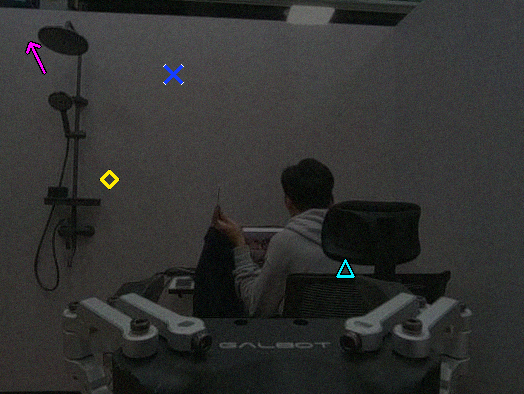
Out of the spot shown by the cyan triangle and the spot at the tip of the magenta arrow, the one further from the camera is the spot at the tip of the magenta arrow.
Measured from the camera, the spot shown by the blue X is 231 centimetres away.
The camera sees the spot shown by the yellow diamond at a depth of 226 centimetres.
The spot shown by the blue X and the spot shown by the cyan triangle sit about 157 centimetres from each other.
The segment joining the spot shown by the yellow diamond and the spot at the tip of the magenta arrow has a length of 89 centimetres.
